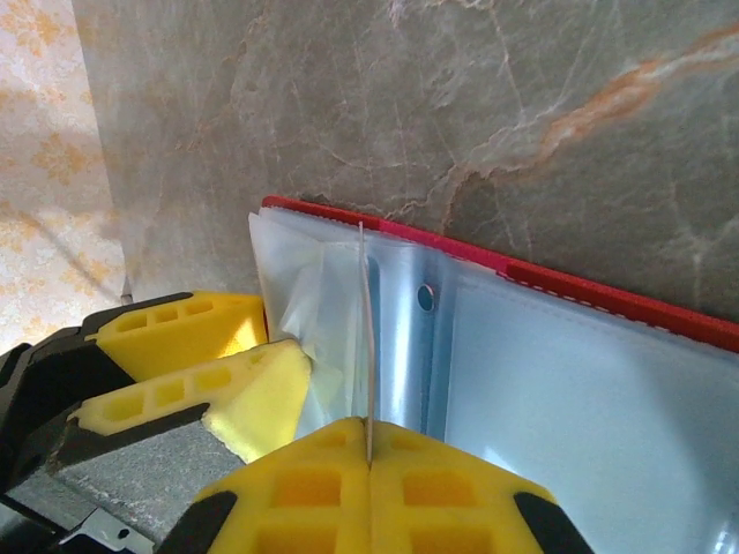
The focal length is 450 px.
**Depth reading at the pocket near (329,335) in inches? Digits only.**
5.3

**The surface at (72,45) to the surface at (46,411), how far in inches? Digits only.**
21.2

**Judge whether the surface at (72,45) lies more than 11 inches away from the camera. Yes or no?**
Yes.

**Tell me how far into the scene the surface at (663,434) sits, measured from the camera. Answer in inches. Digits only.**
2.6

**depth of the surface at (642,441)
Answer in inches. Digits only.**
2.7

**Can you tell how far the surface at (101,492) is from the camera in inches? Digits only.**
4.3

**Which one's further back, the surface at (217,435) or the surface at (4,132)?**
surface at (4,132)

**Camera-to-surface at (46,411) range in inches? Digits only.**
5.6

